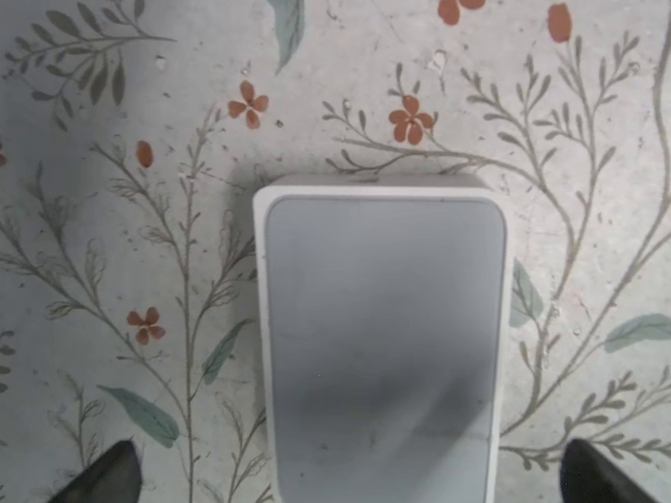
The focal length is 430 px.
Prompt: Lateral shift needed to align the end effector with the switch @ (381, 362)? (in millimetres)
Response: right 11 millimetres

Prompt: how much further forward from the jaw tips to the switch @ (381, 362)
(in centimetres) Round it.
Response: 3 centimetres

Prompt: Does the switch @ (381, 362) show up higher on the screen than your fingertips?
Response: yes

